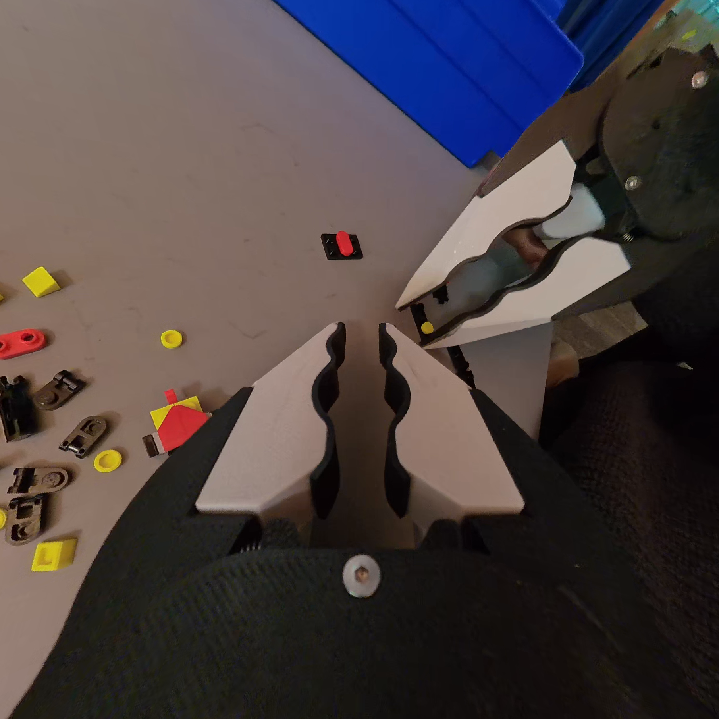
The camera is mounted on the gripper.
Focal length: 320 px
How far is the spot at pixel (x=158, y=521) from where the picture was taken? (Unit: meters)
0.062 meters.
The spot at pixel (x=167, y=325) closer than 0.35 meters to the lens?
Yes.
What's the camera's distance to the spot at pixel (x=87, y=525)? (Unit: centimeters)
11.4 centimeters.
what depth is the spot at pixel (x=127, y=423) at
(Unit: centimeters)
12.7 centimeters.
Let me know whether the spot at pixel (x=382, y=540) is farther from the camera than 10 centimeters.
Yes.
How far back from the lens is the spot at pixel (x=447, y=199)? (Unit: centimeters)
26.5 centimeters.
